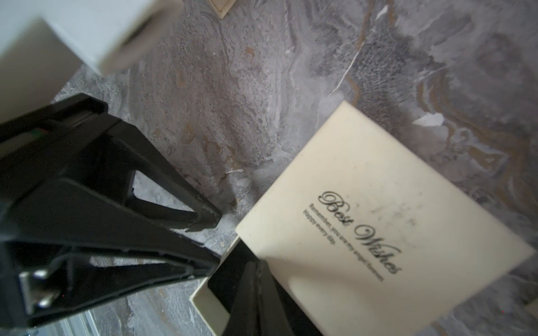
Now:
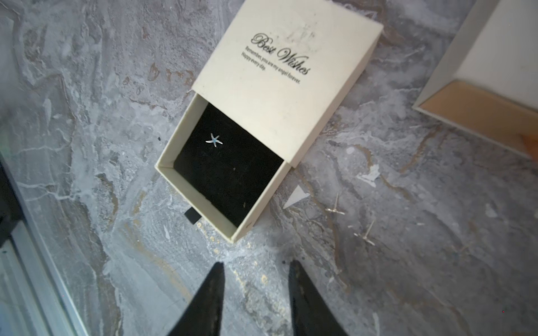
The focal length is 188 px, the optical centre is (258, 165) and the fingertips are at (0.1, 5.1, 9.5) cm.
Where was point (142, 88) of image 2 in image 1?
[173, 148]
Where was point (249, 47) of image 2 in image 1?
[314, 206]
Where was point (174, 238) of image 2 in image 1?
[199, 325]
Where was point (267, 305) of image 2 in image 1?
out of view
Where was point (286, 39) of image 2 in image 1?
[370, 212]
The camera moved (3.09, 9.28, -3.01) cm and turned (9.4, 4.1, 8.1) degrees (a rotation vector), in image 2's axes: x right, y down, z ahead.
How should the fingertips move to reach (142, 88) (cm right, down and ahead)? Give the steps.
Same point in image 1: (173, 148)
Lens distortion: small
Without the rotation = (173, 148) rotated by (-9.4, -4.1, -8.1) degrees = (156, 192)
Shift in y = 192 - 88 = 104 px
Pixels from centre = 192 - 165 = 27 px
Depth = (focal length * move down - pixels from centre * move ahead) / shift = (188 * 9.28 - 27 * (-3.01)) / 104 = (1744.64 - (-81.27)) / 104 = 1825.91 / 104 = 17.6 cm
Right of the camera: about -10.9 cm
Down from the camera: about -6.7 cm
Offset = (right, down, depth) - fingertips = (-10.9, -6.7, 17.6) - (0.1, 5.1, 9.5) = (-11.0, -11.8, 8.1) cm
Would the fingertips close on that exact spot? no
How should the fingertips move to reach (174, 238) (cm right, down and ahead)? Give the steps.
Same point in image 1: (199, 325)
Lens distortion: small
Without the rotation = (199, 325) rotated by (-9.4, -4.1, -8.1) degrees = (202, 403)
Shift in y = 403 - 238 = 165 px
Pixels from centre = 403 - 165 = 238 px
Depth = (focal length * move down - pixels from centre * move ahead) / shift = (188 * 9.28 - 238 * (-3.01)) / 165 = (1744.64 - (-716.38)) / 165 = 2461.02 / 165 = 14.9 cm
Right of the camera: about -6.6 cm
Down from the camera: about 5.4 cm
Offset = (right, down, depth) - fingertips = (-6.6, 5.4, 14.9) - (0.1, 5.1, 9.5) = (-6.7, 0.3, 5.4) cm
Would the fingertips close on that exact spot? no
